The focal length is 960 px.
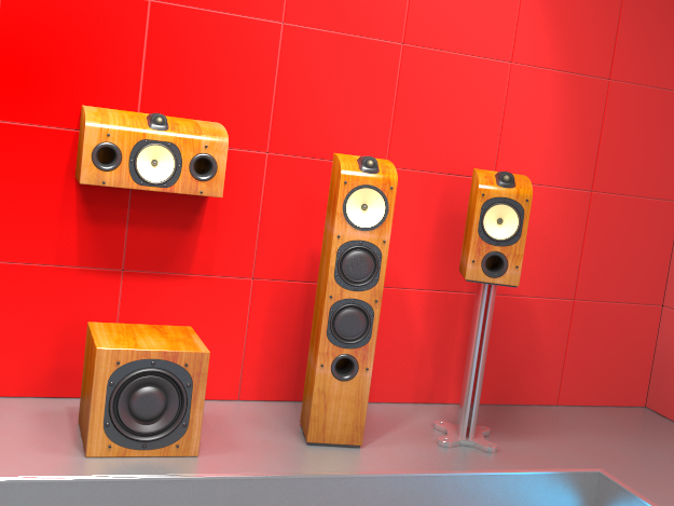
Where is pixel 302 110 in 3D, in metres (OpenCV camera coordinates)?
(-0.13, -0.56, 3.76)

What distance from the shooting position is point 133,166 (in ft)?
11.0

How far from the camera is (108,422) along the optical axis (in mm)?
3098

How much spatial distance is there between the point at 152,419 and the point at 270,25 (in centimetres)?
154

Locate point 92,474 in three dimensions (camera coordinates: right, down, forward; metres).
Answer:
(-0.74, 0.67, 2.97)

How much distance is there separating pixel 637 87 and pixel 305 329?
184 centimetres

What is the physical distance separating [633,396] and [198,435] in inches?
89.9

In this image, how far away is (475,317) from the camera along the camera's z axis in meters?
3.64

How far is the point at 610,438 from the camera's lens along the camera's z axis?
396 cm

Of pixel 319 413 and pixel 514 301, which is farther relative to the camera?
pixel 514 301

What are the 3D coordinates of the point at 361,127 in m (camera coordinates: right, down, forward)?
(0.10, -0.50, 3.84)

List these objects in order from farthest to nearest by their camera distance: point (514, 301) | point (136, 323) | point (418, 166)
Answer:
point (514, 301) → point (418, 166) → point (136, 323)

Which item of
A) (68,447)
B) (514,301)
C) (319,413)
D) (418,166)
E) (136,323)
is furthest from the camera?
(514,301)

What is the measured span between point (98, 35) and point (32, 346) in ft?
3.80

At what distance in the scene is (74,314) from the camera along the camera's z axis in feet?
11.9

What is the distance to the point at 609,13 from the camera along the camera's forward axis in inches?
162

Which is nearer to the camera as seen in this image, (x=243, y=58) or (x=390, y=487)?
(x=390, y=487)

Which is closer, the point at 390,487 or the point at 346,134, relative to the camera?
the point at 390,487

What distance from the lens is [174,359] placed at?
3.13 metres

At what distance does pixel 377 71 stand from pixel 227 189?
2.52 ft

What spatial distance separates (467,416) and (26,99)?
1984 mm

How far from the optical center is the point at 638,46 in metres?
4.19

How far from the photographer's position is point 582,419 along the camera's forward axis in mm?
4203
